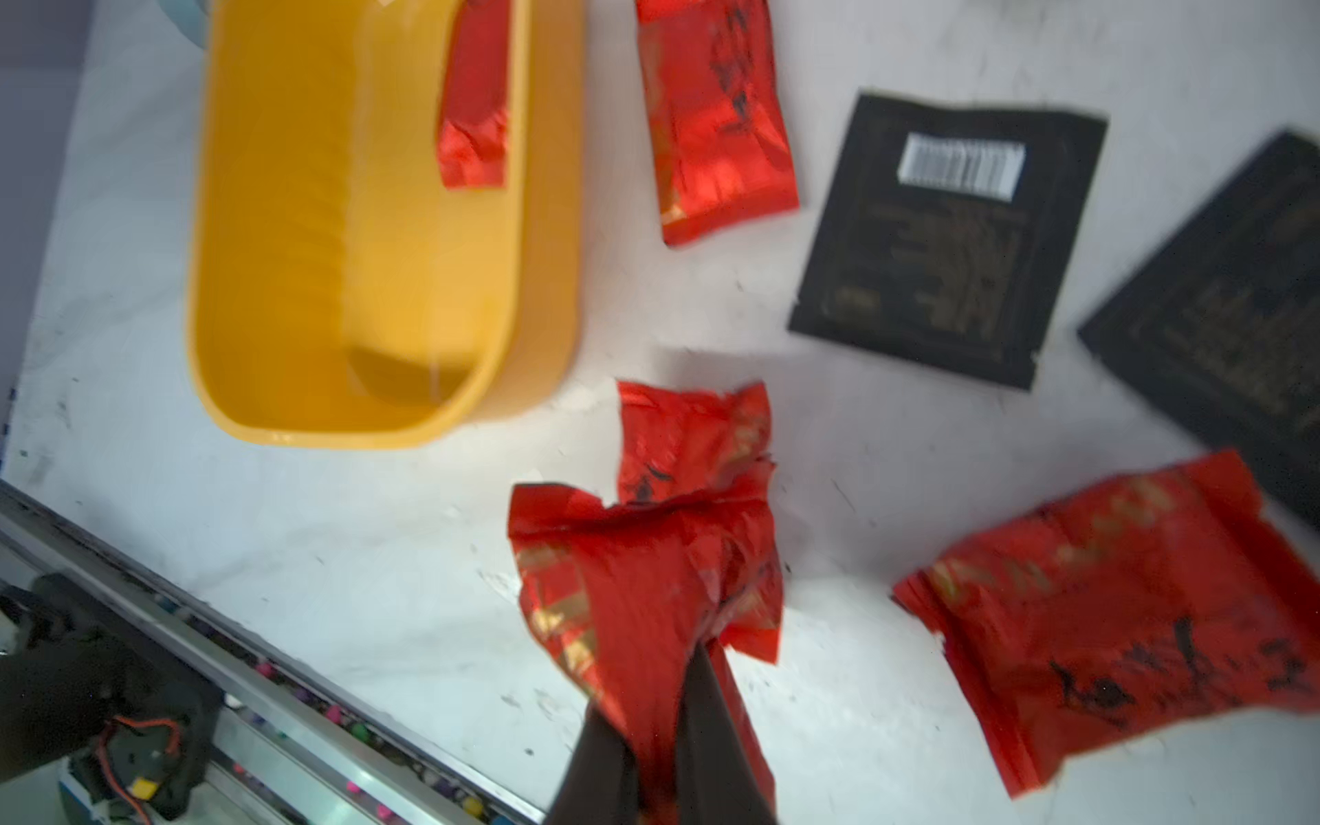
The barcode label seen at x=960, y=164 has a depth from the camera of 16 centimeters.
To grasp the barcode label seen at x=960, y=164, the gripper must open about 2 centimeters.
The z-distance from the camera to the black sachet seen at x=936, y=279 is 16 centimeters.
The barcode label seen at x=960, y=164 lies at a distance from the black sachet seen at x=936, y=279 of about 4 centimeters.
